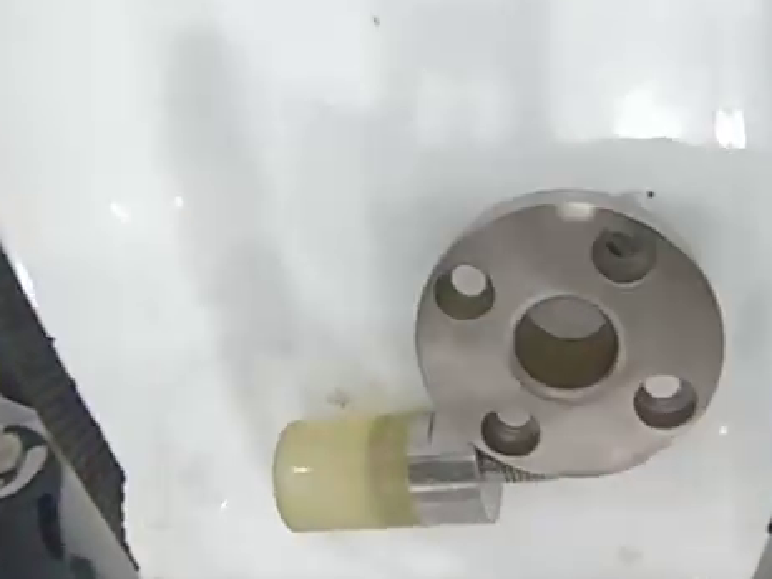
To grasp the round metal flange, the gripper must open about 2.2 in.
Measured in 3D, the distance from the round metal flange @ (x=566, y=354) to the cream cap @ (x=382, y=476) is 2.0 in.
